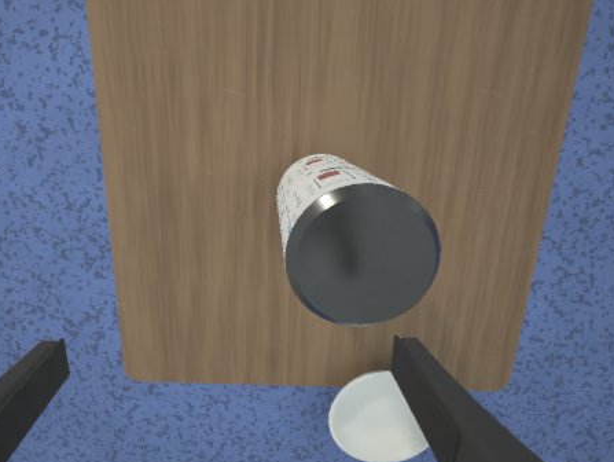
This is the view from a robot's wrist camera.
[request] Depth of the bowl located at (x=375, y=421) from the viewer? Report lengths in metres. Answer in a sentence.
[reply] In this image, the depth of the bowl located at (x=375, y=421) is roughly 0.333 meters.
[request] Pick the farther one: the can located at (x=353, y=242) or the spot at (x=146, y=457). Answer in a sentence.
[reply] Out of the can located at (x=353, y=242) and the spot at (x=146, y=457), the one further from the camera is the spot at (x=146, y=457).
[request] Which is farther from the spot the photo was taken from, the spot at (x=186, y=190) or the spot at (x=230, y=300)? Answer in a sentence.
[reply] Of the spot at (x=186, y=190) and the spot at (x=230, y=300), the one sitting further away is the spot at (x=230, y=300).
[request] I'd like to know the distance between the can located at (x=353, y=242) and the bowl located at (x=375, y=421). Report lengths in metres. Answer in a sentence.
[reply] A straight line from the can located at (x=353, y=242) to the bowl located at (x=375, y=421) would be 0.257 meters long.
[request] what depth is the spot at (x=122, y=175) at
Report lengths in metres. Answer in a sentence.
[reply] From where the picture was taken, the spot at (x=122, y=175) is about 0.231 meters away.
